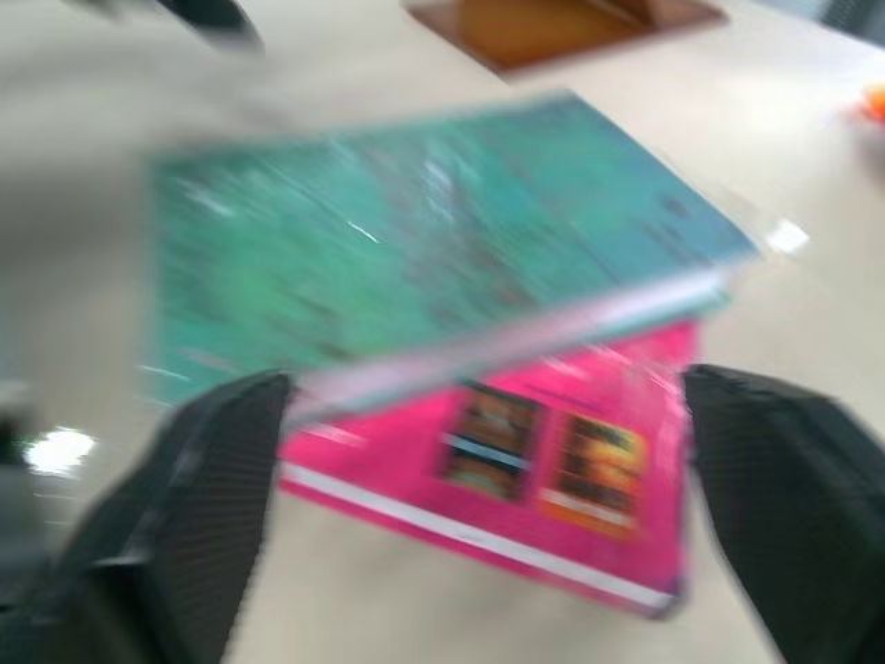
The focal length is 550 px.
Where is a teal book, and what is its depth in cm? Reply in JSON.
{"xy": [314, 255], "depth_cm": 22.0}
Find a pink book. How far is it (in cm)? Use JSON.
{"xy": [539, 469], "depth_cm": 19.8}
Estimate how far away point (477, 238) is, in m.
0.23
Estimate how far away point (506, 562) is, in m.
0.19
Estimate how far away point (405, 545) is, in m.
0.20
